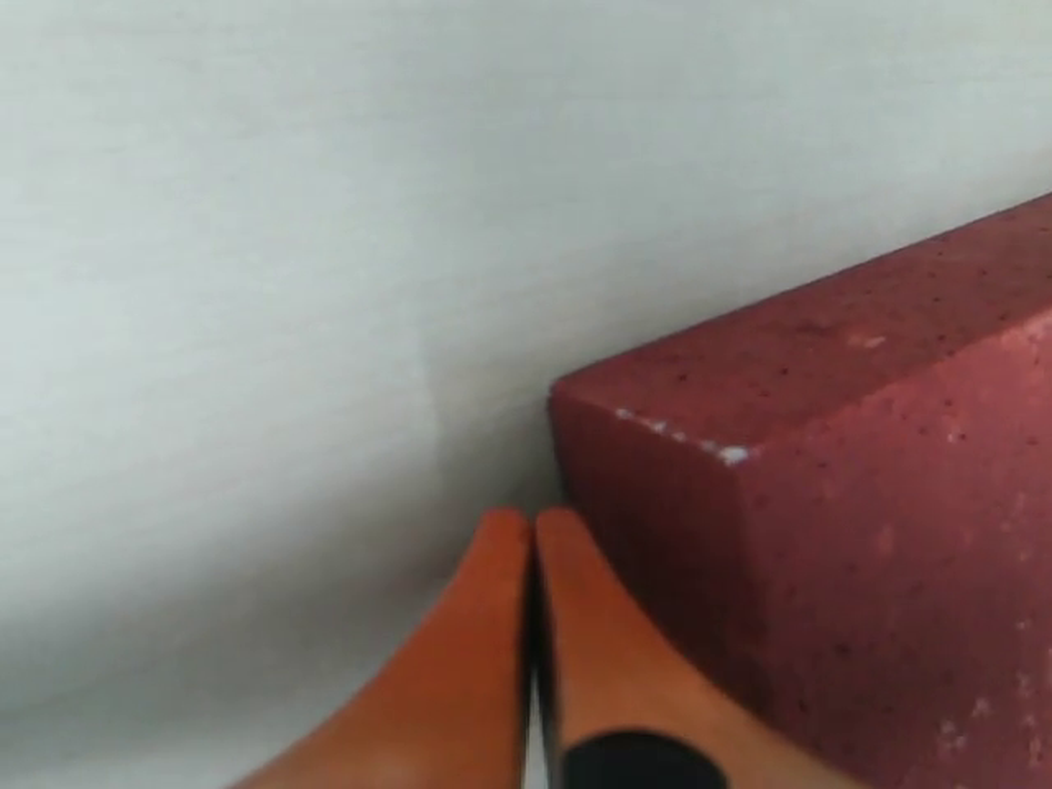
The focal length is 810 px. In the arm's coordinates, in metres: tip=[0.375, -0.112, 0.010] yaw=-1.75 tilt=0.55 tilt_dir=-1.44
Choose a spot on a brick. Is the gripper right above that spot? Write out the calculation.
Brick: at (809, 475)
Where the gripper would land: (483, 533)
Gap right in the picture: about 0.016 m
Gap up in the picture: about 0.023 m
Picture right, in the arm's axes = (cos(yaw), sin(yaw)) = (cos(-1.75), sin(-1.75)) = (-0.178, -0.984)
Picture up, in the arm's axes = (-sin(yaw), cos(yaw)) = (0.984, -0.178)
Move = gap right * picture right + gap up * picture up = 0.016 * (-0.178, -0.984) + 0.023 * (0.984, -0.178) = (0.020, -0.020) m
Target = tip + move = (0.375, -0.112) + (0.020, -0.020) = (0.395, -0.132) m
Distance to move = sqrt(0.020^2 + (-0.020)^2) = 0.028 m
Lined up (within 0.02 m)? 0.028 >= 0.02, so no
